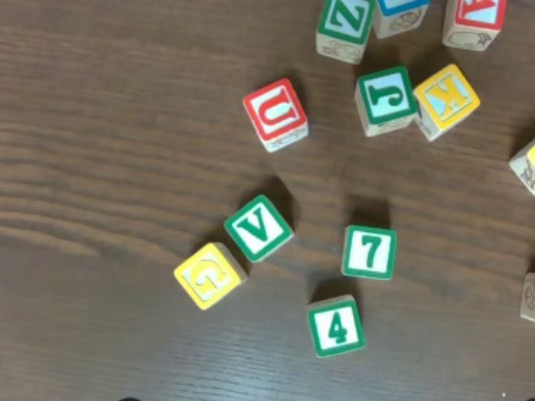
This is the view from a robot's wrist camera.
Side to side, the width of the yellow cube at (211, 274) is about 3.4 cm.
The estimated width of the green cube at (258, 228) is 3.0 cm.
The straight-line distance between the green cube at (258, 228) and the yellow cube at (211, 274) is 4.0 cm.
